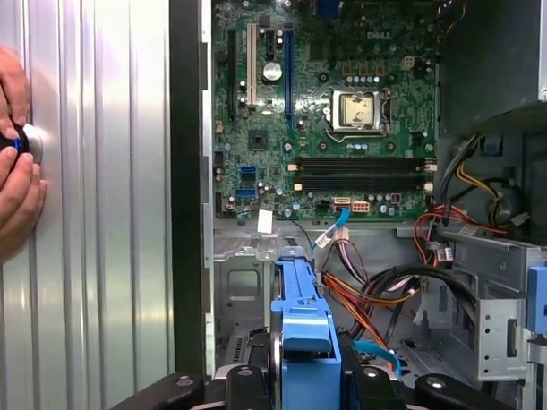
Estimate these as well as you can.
Order the surface at (x=492, y=303) and the surface at (x=311, y=330) by distance to the camera: which is closest?
The surface at (x=311, y=330)
Estimate how far from the lens the surface at (x=461, y=216) is.
Roughly 35.5 centimeters
Who's farther from the camera here, the surface at (x=222, y=102) or the surface at (x=354, y=359)?
The surface at (x=222, y=102)
camera to the surface at (x=431, y=246) distance pls
Roughly 36.6 centimeters
Measure the surface at (x=492, y=303) to the surface at (x=534, y=35), straight line.
Roughly 19.6 centimeters
is the surface at (x=534, y=35) closer than 12 centimeters to the camera
Reply YES or NO.
NO
If you measured straight from the surface at (x=311, y=330) to the surface at (x=222, y=102) with a ruler, what would you get?
Roughly 31.3 centimeters
